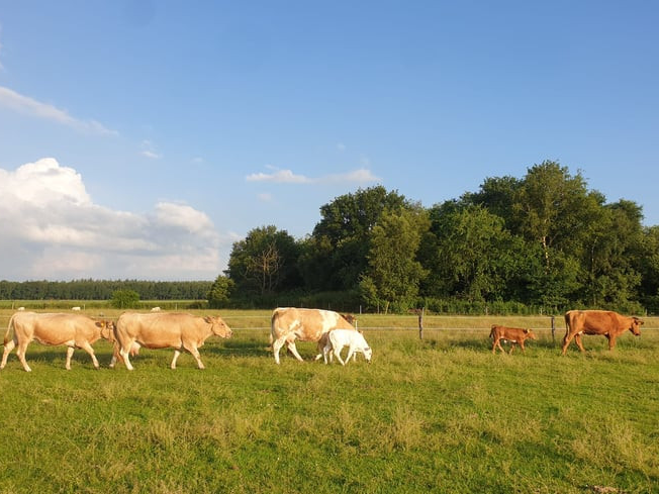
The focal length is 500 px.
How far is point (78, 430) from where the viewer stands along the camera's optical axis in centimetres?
746

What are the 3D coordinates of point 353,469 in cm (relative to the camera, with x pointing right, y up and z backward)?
(29, -272, -608)

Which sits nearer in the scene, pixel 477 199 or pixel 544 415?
pixel 544 415

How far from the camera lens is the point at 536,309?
4403 centimetres

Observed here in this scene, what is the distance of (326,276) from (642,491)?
190ft

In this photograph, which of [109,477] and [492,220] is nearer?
[109,477]

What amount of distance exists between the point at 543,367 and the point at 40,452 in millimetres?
12241

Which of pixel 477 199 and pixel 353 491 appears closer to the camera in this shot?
pixel 353 491

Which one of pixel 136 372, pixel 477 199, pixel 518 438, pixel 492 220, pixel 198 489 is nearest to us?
pixel 198 489

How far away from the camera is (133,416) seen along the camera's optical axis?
8356 millimetres

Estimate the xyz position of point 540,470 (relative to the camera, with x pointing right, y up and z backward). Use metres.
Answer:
(2.59, -2.74, -6.14)

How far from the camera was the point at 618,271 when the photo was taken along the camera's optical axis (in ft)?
156

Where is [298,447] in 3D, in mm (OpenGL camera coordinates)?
(-425, -2753, -6822)

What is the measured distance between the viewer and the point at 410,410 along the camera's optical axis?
8.81 m

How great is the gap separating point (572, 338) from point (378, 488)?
47.4 feet

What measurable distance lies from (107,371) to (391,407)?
7.77 m

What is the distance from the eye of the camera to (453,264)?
160 feet

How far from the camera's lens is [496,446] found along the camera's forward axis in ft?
22.8

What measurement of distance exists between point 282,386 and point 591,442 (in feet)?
20.0

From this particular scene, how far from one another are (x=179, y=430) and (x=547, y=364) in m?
11.0

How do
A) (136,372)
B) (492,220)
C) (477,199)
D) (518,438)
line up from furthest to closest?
(477,199) > (492,220) > (136,372) > (518,438)

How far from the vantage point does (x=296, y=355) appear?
14.7 meters

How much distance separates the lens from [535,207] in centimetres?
5036
